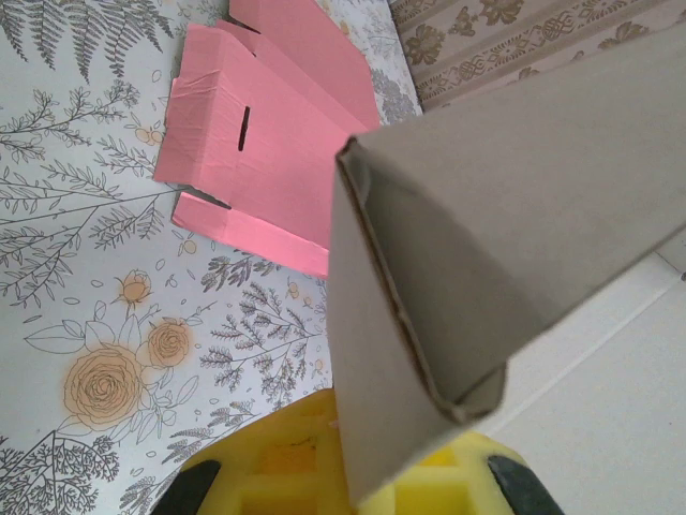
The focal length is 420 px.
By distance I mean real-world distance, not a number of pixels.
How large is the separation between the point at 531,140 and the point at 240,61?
0.995ft

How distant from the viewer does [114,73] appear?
0.262 meters

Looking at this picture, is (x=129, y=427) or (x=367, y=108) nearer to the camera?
(x=129, y=427)

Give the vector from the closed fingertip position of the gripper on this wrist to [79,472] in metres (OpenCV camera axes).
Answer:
(-0.132, 0.070, 0.107)

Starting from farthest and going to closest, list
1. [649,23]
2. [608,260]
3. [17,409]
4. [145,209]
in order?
[649,23], [145,209], [17,409], [608,260]

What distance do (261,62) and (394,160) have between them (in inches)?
12.47

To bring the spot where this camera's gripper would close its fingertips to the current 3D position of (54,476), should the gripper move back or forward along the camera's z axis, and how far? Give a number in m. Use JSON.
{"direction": "forward", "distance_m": 0.099}

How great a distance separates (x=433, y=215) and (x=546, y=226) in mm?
13

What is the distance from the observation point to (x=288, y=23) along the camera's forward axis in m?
0.396

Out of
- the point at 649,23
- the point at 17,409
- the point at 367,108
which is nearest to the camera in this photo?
the point at 17,409

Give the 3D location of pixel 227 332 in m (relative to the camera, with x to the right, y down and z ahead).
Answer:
(-0.082, 0.051, 0.288)

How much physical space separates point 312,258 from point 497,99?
0.296m

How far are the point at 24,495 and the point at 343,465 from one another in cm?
20.0

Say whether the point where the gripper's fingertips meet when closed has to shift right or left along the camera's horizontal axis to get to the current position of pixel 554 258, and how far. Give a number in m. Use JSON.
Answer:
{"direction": "right", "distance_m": 0.021}

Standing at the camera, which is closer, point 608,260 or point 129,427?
point 608,260

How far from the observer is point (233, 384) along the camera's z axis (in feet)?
0.927

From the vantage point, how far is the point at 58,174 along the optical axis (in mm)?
222

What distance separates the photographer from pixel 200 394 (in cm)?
26.2

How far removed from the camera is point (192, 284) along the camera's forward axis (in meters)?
0.274

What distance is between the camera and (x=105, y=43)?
10.29 inches

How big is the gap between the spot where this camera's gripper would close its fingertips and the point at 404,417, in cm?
4.9

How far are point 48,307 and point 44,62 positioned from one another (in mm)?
136

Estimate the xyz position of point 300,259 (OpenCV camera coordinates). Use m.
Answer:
(-0.038, 0.001, 0.349)

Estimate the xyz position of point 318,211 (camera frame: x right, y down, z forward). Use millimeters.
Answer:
(-25, -41, 369)

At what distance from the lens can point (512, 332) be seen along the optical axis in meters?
0.041

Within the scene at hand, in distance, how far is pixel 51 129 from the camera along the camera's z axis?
0.225m

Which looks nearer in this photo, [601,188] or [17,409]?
[601,188]
